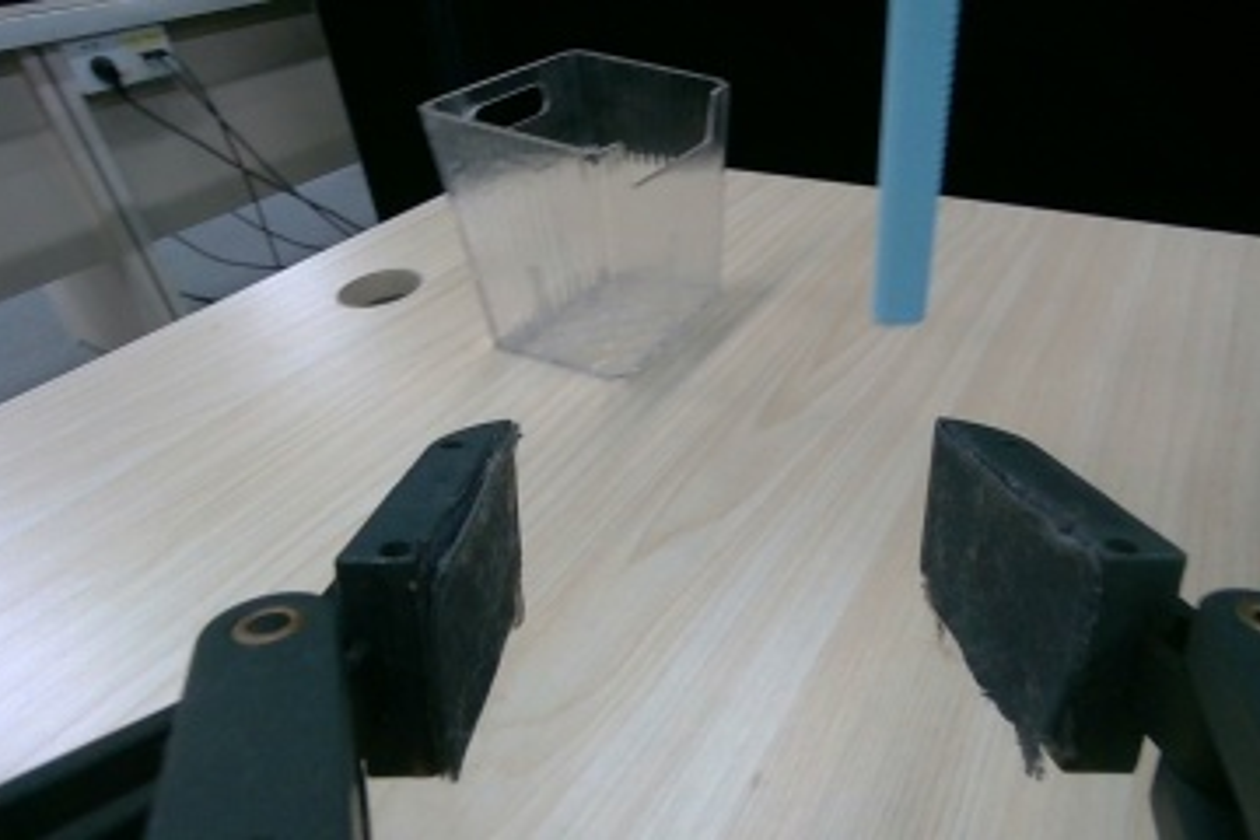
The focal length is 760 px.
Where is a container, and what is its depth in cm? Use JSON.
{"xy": [568, 250], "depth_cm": 31.3}
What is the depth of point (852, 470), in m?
0.290
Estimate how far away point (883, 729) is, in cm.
20.4
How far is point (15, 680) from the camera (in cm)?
23.3
